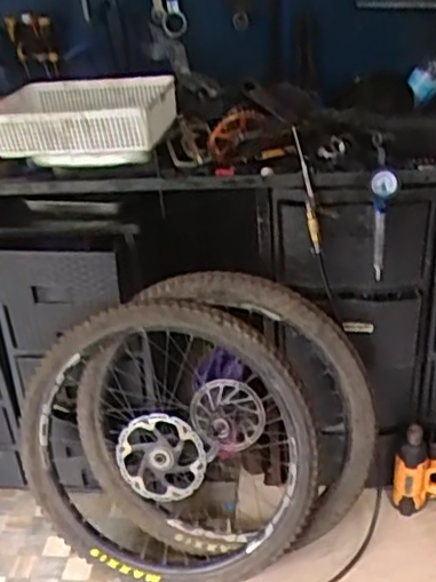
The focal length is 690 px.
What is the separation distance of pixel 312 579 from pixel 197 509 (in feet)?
1.104

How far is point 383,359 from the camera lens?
1567mm

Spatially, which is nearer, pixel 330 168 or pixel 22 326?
pixel 330 168

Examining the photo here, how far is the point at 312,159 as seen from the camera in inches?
53.84

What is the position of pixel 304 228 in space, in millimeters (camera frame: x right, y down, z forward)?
(185, -132, 1474)

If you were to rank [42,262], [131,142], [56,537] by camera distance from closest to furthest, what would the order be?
[131,142], [42,262], [56,537]

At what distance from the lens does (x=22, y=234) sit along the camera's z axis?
65.35 inches

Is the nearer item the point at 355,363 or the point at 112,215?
the point at 355,363

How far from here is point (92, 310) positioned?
5.465 ft

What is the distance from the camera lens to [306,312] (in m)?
1.439

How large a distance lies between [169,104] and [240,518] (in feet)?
3.206

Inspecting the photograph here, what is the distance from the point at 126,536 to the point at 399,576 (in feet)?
2.258

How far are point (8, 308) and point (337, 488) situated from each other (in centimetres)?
86.0

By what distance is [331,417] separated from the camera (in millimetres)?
1633

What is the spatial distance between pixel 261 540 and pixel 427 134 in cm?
92.7

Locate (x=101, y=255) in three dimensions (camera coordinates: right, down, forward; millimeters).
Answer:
(-251, -75, 1511)

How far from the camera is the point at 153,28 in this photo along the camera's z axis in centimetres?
170.1

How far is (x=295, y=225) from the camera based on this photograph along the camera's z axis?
4.808 feet

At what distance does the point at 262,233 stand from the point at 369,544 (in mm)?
796

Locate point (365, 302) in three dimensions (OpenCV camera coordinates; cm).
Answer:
(32.5, 2.5, 151.2)

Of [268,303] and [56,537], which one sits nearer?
[268,303]

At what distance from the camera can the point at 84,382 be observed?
160.4 centimetres

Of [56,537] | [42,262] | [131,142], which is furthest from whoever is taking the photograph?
[56,537]
